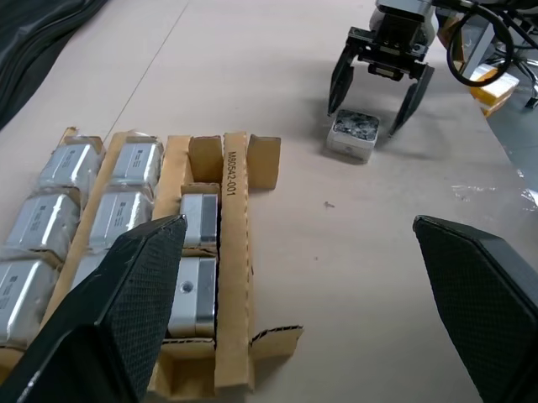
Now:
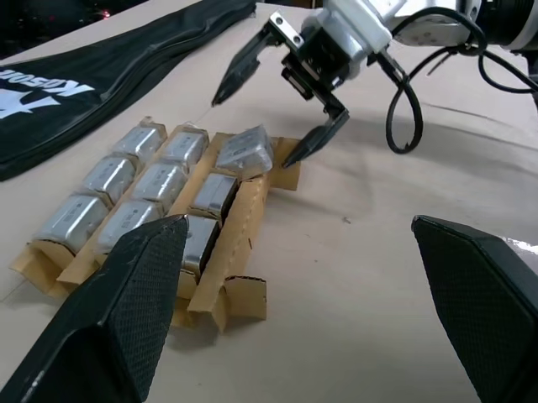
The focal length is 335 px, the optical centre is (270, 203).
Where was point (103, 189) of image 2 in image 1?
[43, 246]
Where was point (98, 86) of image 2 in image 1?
out of view
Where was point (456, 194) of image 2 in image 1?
[419, 153]
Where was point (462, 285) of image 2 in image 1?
on the gripper
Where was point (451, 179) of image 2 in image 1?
[409, 138]
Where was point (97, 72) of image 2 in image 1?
out of view
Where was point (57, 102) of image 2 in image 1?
out of view
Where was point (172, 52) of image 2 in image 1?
[53, 35]
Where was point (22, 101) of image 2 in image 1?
out of view
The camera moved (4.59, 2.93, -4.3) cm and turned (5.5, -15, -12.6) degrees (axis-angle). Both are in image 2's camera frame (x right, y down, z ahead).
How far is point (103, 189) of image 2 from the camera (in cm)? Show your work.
Same point in image 1: (43, 246)
Lens distortion: small
Corrected for the turn = (43, 246) rotated by (-5.5, 15, 12.6) degrees = (145, 235)
Parallax in y = 235 - 189 = 46 px
Pixels from centre = 235 - 203 = 32 px
Depth = (focal length * move down - pixels from centre * move ahead) / parallax = (335 * 2.93 - 32 * (-4.3)) / 46 = (981.55 - (-137.6)) / 46 = 1119.15 / 46 = 24.3 cm
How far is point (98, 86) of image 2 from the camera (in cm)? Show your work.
Same point in image 1: out of view, so can't triangulate
Depth: about 40.2 cm
